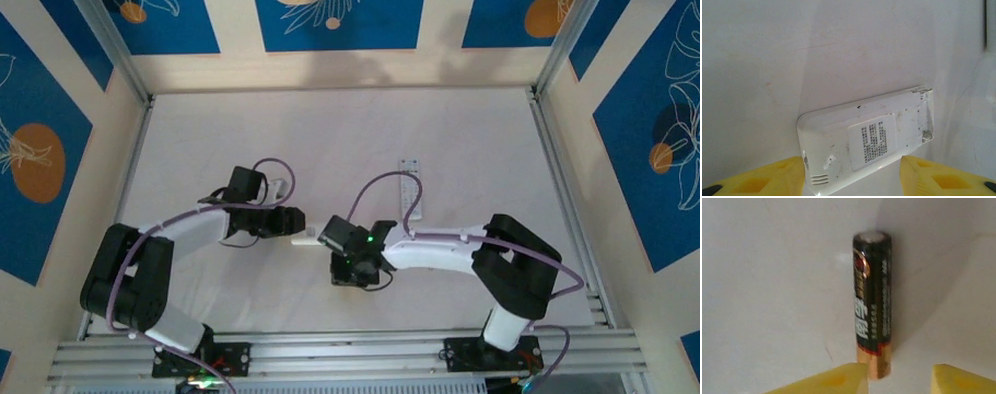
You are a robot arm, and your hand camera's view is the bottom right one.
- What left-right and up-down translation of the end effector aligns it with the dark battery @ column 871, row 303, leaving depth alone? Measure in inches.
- Left 0.3 inches, then up 0.7 inches
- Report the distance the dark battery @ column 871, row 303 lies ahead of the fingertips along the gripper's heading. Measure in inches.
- Roughly 0.4 inches
